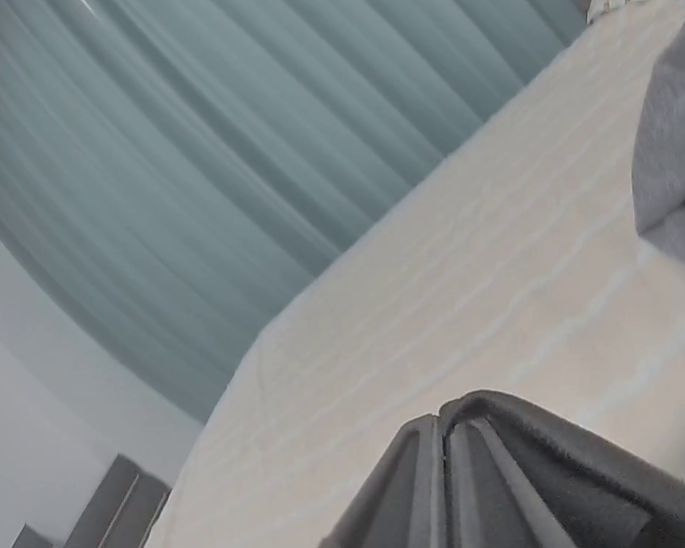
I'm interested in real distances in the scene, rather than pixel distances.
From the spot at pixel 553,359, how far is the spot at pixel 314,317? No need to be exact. 745mm
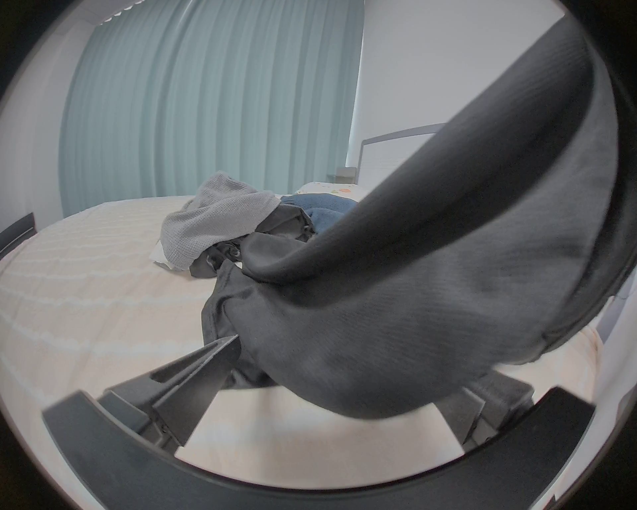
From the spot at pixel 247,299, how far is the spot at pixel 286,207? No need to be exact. 214mm
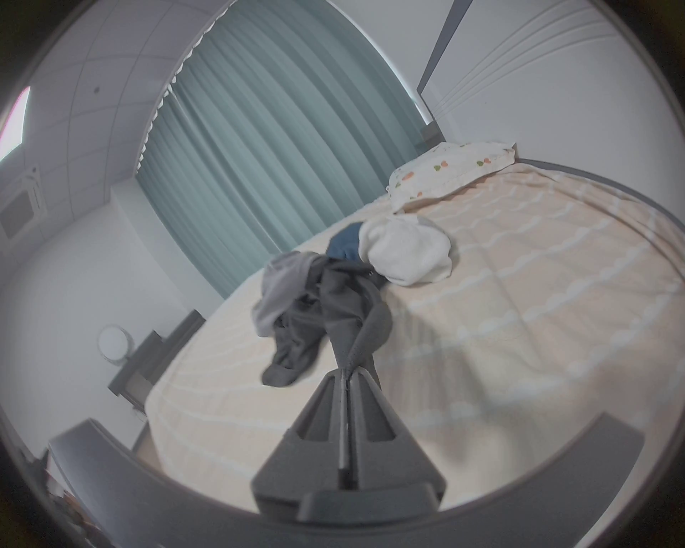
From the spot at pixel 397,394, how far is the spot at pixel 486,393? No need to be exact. 88mm
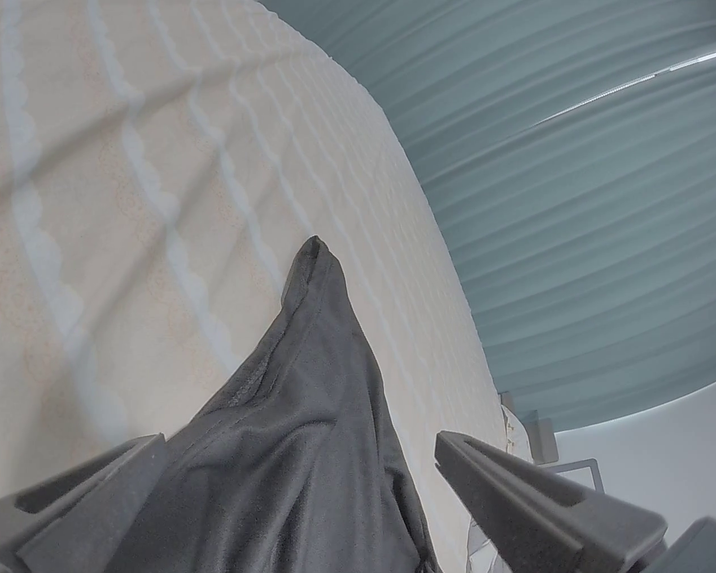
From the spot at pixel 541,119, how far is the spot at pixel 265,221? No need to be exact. 1577mm
